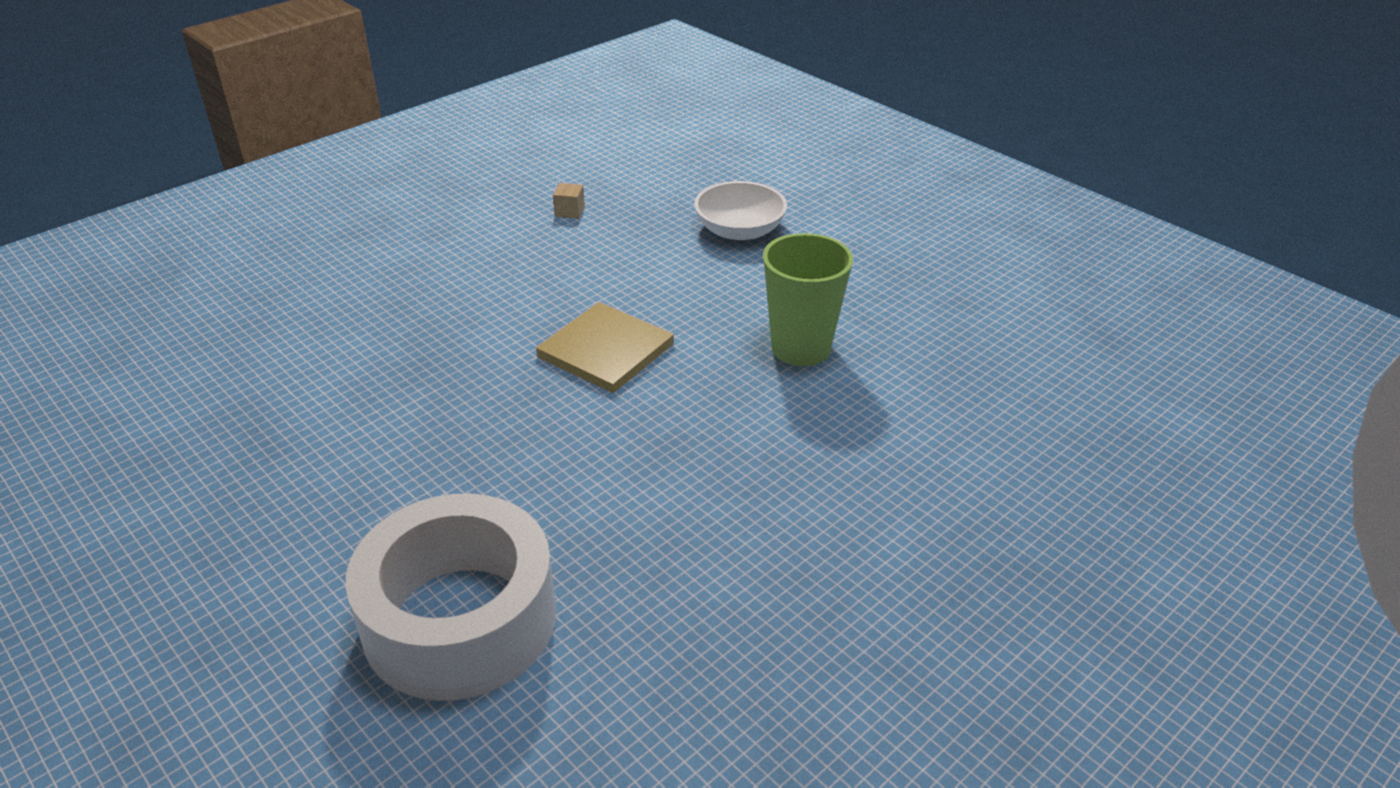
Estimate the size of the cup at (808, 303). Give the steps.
Real size ≈ 9.9 cm
Edges: (808, 233), (808, 365)
Size in the image = 365 - 233 = 132 px
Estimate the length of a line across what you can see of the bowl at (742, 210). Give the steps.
Real size ≈ 8.0 cm
Edges: (696, 210), (785, 210)
Size in the image = 785 - 696 = 89 px
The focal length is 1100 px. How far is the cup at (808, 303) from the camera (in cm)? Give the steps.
Depth = focal length × real size / size in the image = 1100 × 9.9 / 132 = 82.5 cm
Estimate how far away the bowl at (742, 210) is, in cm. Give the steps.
Depth = focal length × real size / size in the image = 1100 × 8.0 / 89 = 98.9 cm
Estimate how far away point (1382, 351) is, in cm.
84.5
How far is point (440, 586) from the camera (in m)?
0.66
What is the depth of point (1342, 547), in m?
0.69
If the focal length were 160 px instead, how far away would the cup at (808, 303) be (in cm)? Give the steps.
Depth = focal length × real size / size in the image = 160 × 9.9 / 132 = 12.0 cm
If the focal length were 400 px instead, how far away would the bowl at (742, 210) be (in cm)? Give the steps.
Depth = focal length × real size / size in the image = 400 × 8.0 / 89 = 36.0 cm
